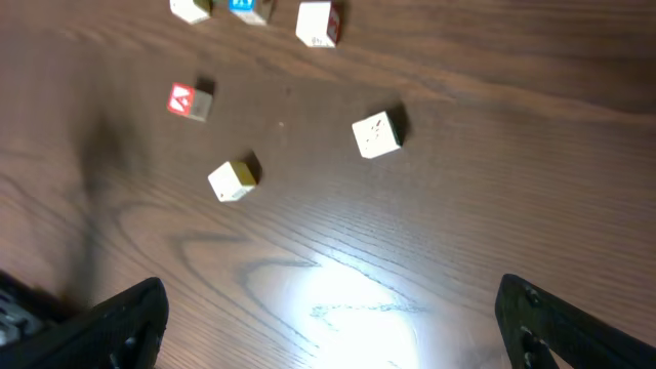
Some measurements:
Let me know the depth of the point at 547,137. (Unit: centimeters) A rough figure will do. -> Depth: 26cm.
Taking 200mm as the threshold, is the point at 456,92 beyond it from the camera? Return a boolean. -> True
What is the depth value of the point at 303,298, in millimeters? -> Its depth is about 335mm.
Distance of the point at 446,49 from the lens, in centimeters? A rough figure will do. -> The depth is 29cm.
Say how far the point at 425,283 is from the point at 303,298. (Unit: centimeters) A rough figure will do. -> Looks like 12cm.
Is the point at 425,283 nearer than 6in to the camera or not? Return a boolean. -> False
